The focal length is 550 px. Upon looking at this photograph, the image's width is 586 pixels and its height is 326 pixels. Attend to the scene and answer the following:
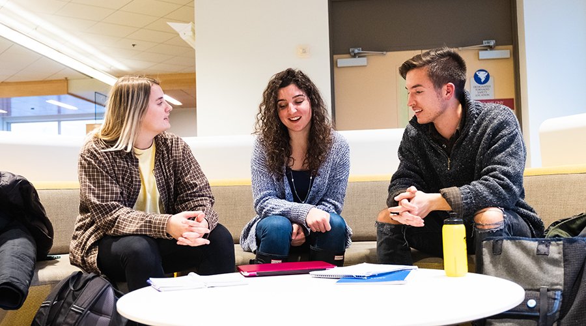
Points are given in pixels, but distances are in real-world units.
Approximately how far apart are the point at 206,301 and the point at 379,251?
1.10m

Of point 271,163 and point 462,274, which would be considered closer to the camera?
point 462,274

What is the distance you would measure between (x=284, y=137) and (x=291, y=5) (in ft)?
10.2

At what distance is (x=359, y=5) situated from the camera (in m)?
5.58

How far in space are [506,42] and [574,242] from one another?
14.1 ft

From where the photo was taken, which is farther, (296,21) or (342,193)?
(296,21)

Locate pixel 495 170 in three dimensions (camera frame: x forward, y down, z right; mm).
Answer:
(2006, 27, 737)

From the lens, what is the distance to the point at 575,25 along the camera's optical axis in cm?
533

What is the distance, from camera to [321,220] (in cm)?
215

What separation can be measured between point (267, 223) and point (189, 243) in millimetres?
356

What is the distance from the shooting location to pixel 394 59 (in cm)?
557

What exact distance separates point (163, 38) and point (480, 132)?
6.49 metres

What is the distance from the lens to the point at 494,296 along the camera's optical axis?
3.89 feet

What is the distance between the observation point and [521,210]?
2072 millimetres

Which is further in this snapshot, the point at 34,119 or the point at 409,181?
the point at 34,119

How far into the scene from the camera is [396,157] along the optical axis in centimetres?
317

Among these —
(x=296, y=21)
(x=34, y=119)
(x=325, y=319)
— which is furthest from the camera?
(x=34, y=119)

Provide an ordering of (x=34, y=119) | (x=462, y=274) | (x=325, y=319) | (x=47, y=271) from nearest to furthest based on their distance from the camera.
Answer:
(x=325, y=319)
(x=462, y=274)
(x=47, y=271)
(x=34, y=119)

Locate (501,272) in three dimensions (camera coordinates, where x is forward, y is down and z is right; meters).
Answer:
(1.71, 0.34, 0.64)

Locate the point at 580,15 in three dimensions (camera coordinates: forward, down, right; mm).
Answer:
(5352, -1431, 2789)

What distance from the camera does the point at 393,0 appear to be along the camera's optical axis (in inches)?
220

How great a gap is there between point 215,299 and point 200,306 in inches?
3.5

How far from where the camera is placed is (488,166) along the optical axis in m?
2.03
